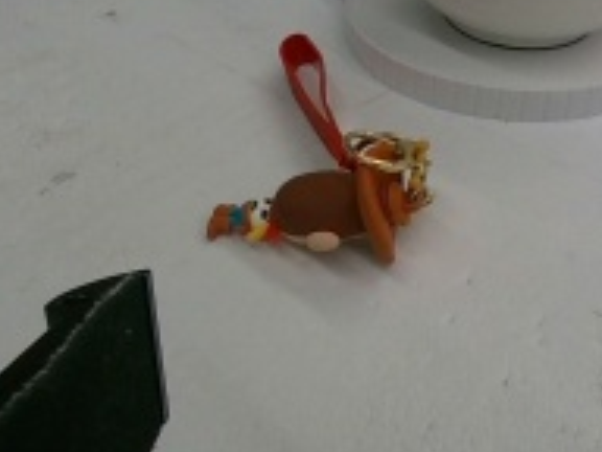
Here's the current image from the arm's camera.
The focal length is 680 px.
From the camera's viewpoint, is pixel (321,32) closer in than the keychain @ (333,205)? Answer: No
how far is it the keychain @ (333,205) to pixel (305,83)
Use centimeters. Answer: 10.9 cm
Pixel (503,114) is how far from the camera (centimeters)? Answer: 29.3 cm
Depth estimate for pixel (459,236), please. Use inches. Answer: 9.5 in
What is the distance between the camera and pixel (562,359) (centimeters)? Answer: 19.7 cm
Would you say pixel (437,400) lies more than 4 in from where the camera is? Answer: Yes
